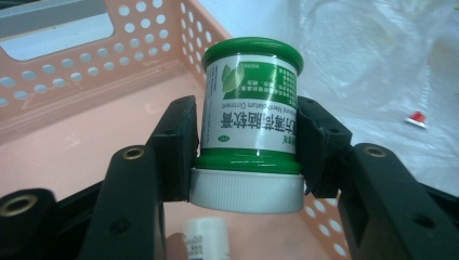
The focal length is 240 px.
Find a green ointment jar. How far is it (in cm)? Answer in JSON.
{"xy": [247, 179], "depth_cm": 7.9}
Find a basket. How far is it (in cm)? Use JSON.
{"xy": [88, 94], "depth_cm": 23.0}
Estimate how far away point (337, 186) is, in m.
0.08
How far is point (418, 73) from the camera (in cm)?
29.0
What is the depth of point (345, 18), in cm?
33.3
